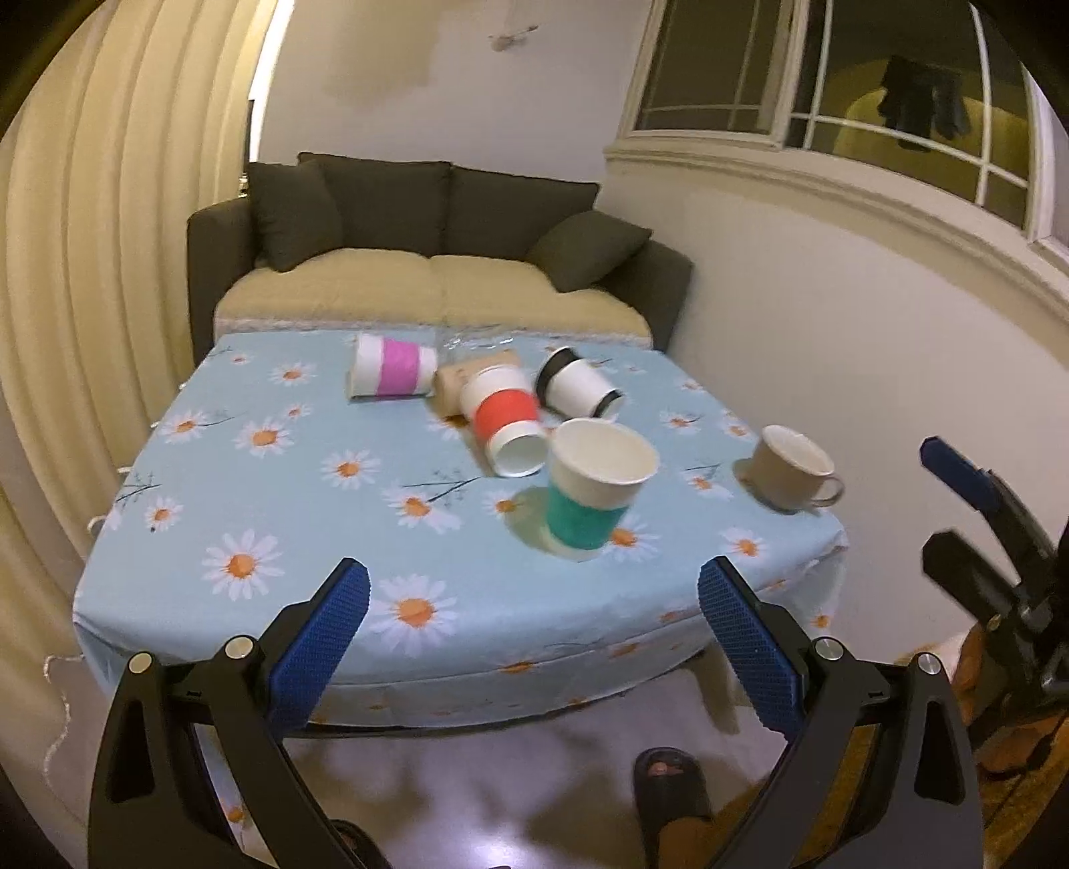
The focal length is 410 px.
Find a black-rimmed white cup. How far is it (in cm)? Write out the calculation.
Pixel: (580, 386)
Edges: (557, 415), (596, 368)
Apparent span = √((596 − 557)² + (415 − 368)²) = 61 px
True span ≈ 7.1 cm
Depth = focal length × true span ÷ apparent span = 410 × 7.1 ÷ 61 = 47.7 cm
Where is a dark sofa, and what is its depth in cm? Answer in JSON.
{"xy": [433, 248], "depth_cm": 127.0}
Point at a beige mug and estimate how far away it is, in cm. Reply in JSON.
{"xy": [792, 471], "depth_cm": 38.9}
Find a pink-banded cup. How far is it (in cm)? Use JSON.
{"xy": [391, 367], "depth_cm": 41.2}
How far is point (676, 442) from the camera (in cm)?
49.9
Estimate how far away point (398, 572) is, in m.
0.266
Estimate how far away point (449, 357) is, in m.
0.454
